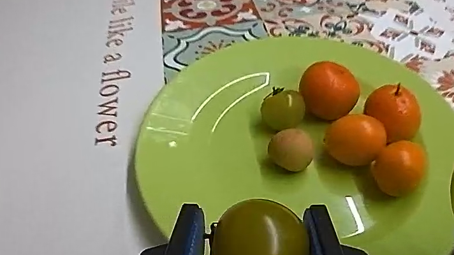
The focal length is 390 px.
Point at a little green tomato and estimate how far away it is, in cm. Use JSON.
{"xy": [284, 109], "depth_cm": 25.0}
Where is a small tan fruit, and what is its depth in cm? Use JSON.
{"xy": [291, 149], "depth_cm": 23.1}
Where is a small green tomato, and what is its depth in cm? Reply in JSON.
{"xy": [261, 245], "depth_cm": 10.2}
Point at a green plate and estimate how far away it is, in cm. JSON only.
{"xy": [207, 168], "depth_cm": 24.0}
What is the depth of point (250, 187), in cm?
23.4
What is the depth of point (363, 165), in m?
0.245
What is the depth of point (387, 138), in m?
0.245
